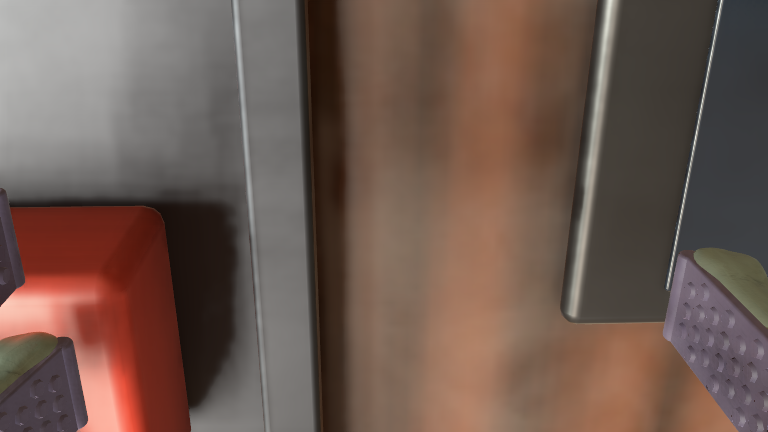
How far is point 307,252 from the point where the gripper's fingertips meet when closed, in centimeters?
3.9

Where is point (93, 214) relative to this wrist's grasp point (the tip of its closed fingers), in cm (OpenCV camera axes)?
(-6.1, -1.6, 3.1)

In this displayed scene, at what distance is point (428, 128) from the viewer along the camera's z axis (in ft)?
0.58

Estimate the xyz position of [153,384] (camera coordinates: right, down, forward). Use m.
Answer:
(-0.051, 0.037, 0.158)

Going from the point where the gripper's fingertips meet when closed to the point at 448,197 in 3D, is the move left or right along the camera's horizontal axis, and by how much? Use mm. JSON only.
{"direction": "right", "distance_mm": 22}

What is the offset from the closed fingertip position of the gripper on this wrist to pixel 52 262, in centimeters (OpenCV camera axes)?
(-6.0, -0.6, 1.0)

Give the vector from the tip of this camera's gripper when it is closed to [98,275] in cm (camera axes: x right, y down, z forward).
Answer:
(-5.0, -0.4, 0.6)

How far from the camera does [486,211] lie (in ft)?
0.61

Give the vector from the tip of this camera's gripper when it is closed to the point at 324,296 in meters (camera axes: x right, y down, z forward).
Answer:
(-0.011, 0.007, 0.064)

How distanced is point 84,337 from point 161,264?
0.097ft

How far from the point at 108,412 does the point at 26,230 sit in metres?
0.04

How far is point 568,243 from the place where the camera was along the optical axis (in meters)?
0.19

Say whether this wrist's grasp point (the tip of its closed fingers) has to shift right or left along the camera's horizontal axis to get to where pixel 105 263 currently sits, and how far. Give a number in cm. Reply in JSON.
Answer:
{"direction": "left", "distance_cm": 5.0}

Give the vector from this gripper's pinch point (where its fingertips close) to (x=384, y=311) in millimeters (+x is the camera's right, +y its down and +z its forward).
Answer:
(5, 11, 67)

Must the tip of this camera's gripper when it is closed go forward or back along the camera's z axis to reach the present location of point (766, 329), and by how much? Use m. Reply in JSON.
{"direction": "back", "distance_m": 0.024}

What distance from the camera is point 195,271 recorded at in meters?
0.18

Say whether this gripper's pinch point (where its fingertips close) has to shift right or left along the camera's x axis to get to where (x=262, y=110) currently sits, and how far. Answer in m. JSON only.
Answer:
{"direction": "left", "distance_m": 0.021}

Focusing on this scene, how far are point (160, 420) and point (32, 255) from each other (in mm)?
47

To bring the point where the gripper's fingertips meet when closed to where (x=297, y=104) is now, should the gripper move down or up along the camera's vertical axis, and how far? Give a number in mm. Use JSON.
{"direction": "up", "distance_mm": 39}

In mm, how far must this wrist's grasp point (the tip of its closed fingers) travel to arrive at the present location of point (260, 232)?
42
